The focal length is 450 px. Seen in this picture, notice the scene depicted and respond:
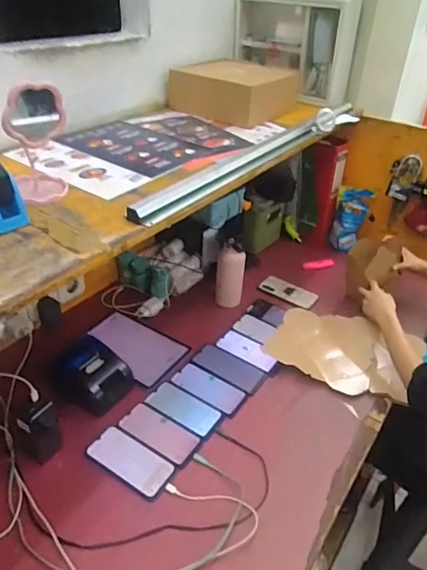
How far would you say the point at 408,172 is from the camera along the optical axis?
1.346 metres

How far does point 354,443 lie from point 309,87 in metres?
1.043

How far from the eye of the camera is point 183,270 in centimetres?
127.7

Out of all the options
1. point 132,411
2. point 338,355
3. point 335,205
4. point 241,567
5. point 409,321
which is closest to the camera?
point 241,567

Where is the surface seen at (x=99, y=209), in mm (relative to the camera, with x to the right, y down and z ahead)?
(-192, -128, 763)

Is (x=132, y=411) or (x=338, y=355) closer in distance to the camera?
(x=132, y=411)

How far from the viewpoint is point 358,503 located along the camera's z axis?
158.7cm

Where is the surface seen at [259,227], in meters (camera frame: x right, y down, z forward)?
(0.152, -0.188, 1.479)

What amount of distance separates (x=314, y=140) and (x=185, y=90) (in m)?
0.383

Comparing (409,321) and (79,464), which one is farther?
(409,321)

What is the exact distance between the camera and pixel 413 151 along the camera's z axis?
134.1cm

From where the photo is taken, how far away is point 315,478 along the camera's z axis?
841 millimetres

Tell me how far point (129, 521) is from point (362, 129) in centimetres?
121.4

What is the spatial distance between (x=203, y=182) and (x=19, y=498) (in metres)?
0.645

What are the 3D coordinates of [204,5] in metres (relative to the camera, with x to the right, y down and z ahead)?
(-0.026, -0.813, 1.315)

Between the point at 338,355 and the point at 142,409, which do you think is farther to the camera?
the point at 338,355

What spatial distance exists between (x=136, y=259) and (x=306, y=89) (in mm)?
742

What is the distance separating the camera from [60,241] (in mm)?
675

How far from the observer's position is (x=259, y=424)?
936 millimetres

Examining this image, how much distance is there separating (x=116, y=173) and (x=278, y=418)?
60.1 cm

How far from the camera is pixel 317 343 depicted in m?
1.131

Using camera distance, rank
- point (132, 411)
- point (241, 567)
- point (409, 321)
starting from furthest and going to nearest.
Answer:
point (409, 321), point (132, 411), point (241, 567)

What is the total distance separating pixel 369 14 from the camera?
1.293 meters
